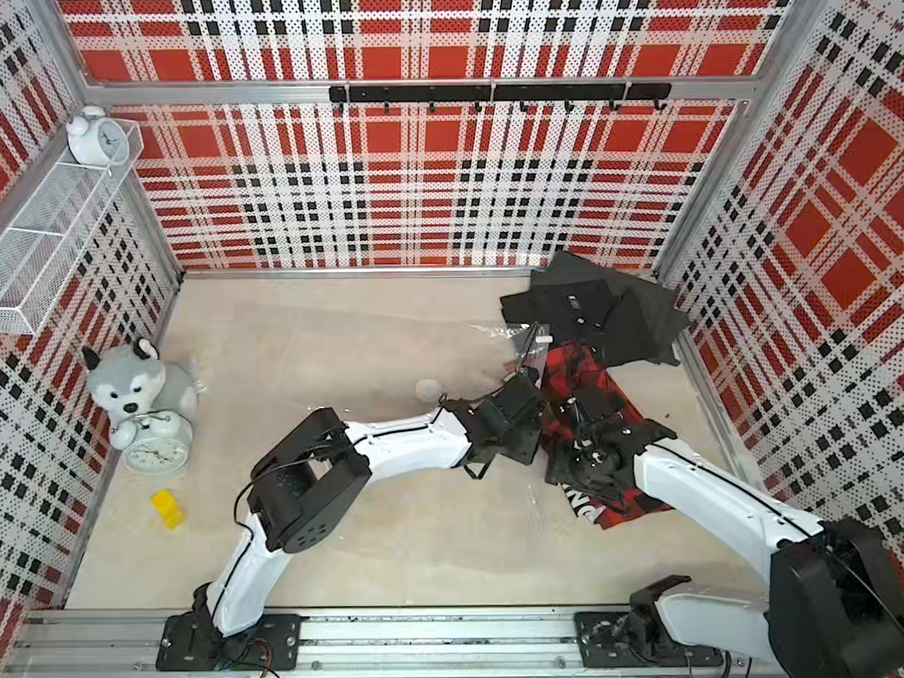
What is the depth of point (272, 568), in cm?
57.6
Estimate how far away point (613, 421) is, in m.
0.697
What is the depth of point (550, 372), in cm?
101.0
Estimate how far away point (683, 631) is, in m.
0.620
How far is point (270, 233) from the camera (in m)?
1.215
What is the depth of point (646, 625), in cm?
65.4
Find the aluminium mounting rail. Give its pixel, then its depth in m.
(468, 639), 0.761 m
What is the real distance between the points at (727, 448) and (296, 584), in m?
0.816
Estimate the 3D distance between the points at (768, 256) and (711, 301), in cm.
18.3
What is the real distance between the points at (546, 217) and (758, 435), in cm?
60.9
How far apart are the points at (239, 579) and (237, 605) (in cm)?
4.3
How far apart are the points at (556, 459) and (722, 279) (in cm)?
58.4
